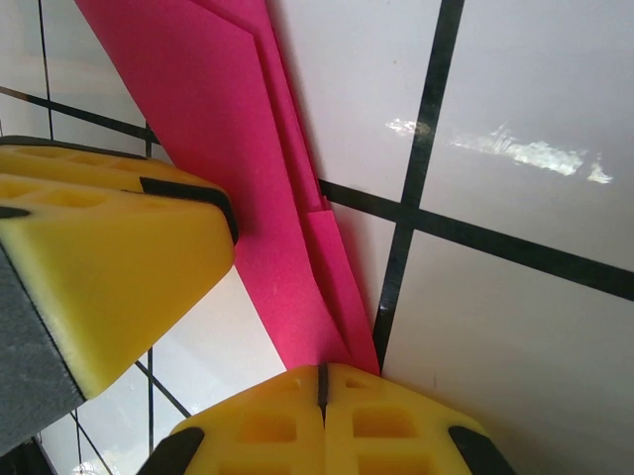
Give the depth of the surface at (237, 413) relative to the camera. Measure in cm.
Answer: Depth: 6.9 centimetres.
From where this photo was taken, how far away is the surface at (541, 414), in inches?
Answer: The surface at (541, 414) sits about 2.5 inches away.
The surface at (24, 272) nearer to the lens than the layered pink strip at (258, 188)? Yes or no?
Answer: yes
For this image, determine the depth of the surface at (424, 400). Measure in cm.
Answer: I'd estimate 7.2 centimetres.
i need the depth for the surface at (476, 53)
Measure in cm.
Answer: Somewhere near 6.1 centimetres.
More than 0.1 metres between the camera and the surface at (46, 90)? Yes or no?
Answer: yes
